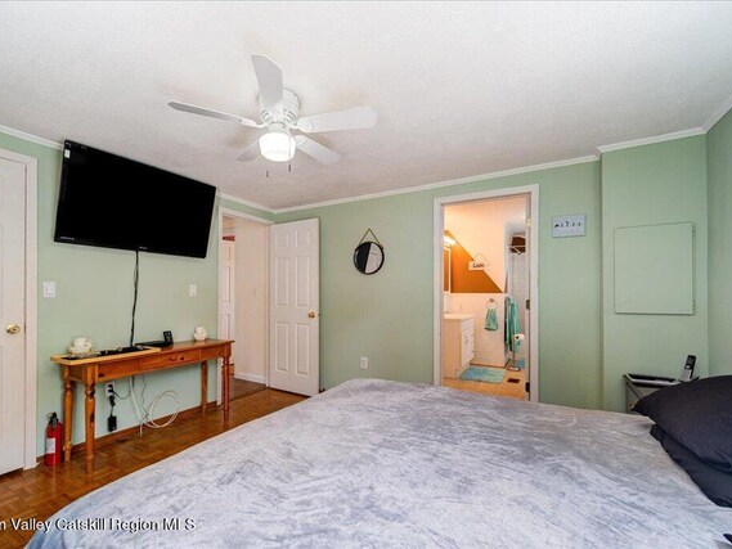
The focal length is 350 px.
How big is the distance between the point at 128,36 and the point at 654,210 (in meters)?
3.29

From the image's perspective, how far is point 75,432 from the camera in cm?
257

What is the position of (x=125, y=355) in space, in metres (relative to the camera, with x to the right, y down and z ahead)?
(-1.76, 0.59, 2.50)

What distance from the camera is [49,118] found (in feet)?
7.05

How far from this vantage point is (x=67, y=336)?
2.57 metres

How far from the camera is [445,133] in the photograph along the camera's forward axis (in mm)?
2368

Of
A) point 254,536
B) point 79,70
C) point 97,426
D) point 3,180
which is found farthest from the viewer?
point 97,426

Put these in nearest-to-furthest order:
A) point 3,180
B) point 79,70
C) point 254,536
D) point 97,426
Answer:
point 254,536
point 79,70
point 3,180
point 97,426

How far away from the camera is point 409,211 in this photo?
3.66 m

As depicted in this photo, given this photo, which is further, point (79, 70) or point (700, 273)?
point (700, 273)

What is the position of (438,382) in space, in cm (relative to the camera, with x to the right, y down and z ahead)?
(70, 106, 342)

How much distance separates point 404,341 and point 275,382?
1.82 meters

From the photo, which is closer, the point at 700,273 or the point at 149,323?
the point at 700,273

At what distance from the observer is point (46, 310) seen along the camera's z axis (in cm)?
246

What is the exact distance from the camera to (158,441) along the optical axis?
9.24 feet

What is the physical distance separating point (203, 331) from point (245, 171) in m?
1.59

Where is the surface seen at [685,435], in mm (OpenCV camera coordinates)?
(1027, 519, 1139)

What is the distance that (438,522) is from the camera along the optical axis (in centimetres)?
88

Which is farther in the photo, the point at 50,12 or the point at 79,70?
the point at 79,70

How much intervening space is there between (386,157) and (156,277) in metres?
2.36

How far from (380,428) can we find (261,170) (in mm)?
2453

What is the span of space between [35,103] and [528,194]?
3547 mm

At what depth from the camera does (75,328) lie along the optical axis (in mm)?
2620
